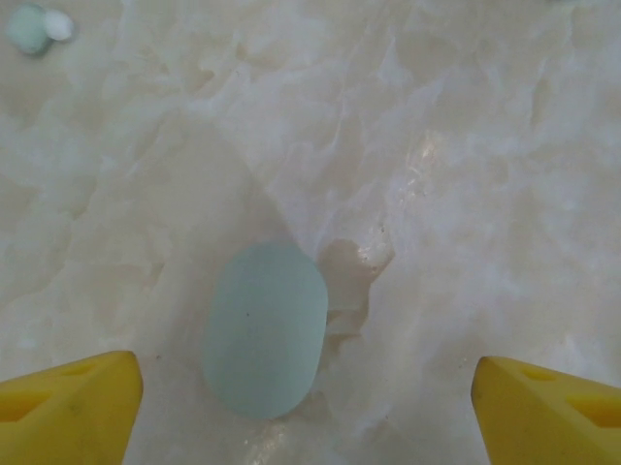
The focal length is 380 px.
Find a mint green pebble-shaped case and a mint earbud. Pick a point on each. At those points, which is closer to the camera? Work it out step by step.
Mint green pebble-shaped case: at (265, 329), depth ≈ 12.8 cm
Mint earbud: at (34, 26), depth ≈ 16.5 cm
Depths: 12.8 < 16.5
Closer to the camera: mint green pebble-shaped case
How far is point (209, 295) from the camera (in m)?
0.155
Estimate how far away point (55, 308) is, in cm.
15.9
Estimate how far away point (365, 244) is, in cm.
15.5
